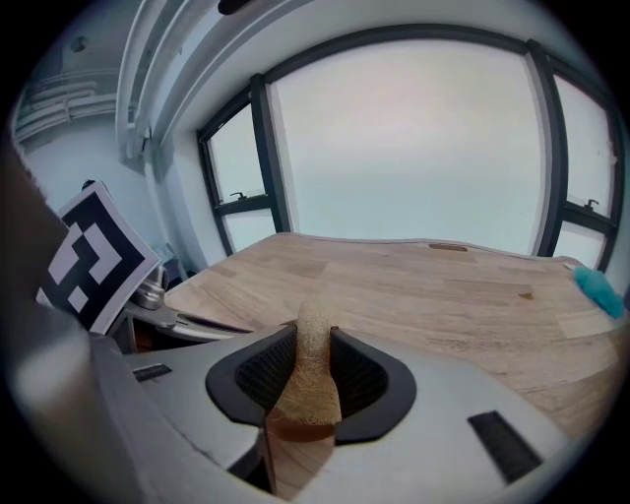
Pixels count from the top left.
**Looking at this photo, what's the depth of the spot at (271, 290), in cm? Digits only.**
28.9

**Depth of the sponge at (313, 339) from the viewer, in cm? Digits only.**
9.8

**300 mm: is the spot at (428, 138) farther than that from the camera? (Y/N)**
Y

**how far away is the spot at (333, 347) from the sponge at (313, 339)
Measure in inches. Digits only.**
0.6

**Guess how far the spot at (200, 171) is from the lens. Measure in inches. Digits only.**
43.9

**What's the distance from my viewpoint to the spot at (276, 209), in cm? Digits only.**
91.6

